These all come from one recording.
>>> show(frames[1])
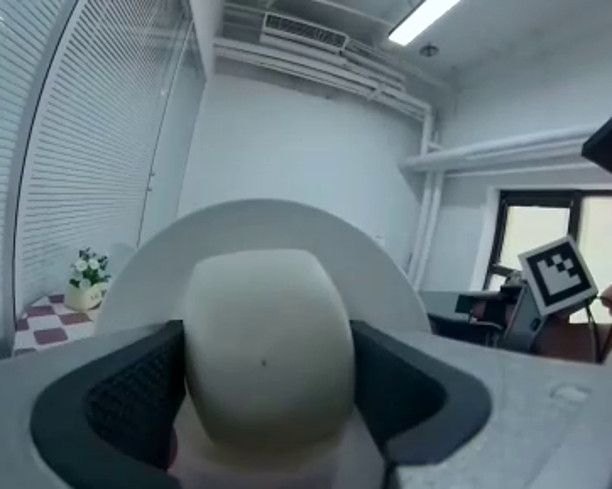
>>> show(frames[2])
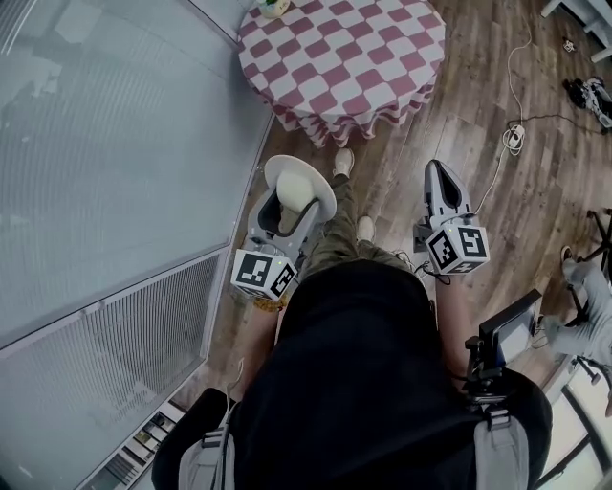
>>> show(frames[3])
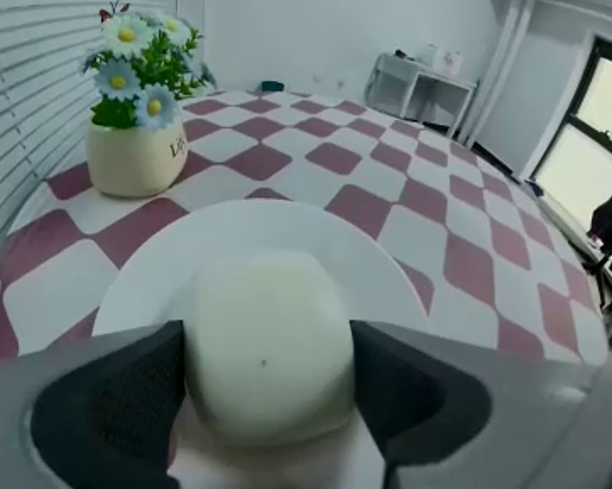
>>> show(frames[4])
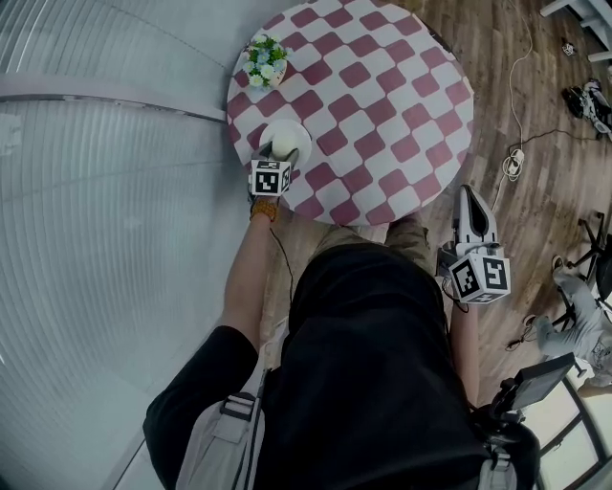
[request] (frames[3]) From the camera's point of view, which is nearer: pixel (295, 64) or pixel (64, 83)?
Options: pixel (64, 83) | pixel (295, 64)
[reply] pixel (64, 83)
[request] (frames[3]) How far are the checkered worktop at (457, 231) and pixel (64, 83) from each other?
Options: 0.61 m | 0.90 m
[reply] 0.61 m
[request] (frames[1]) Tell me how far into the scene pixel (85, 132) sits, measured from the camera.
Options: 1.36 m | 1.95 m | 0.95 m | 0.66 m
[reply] 0.66 m
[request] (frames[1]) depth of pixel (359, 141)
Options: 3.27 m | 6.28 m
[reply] 3.27 m
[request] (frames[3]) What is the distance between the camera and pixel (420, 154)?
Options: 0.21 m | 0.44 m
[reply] 0.44 m
